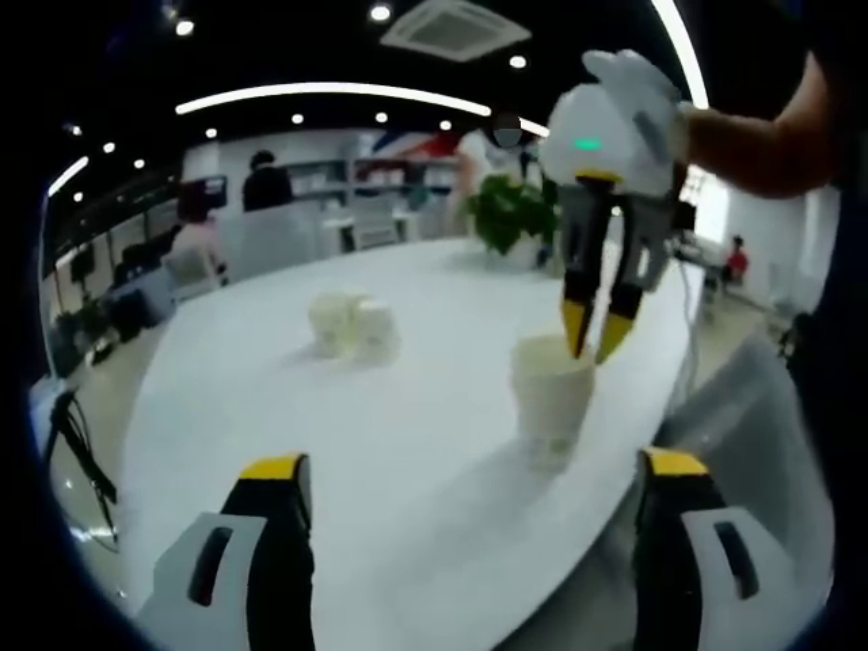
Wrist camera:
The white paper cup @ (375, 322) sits 382 mm from the camera.
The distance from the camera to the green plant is 736 mm.
